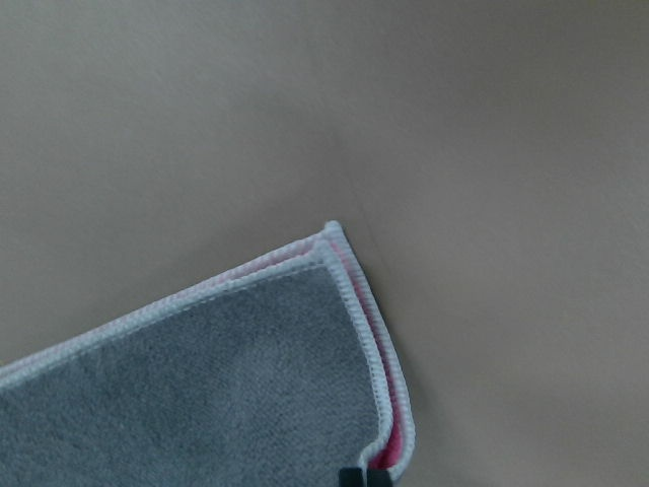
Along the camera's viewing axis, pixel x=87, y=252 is 0.205 m out.
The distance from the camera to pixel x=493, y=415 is 0.199 m.
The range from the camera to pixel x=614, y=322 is 0.189 m.
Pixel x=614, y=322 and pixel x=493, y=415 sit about 0.062 m from each other.
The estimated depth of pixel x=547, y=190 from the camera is 0.184 m.
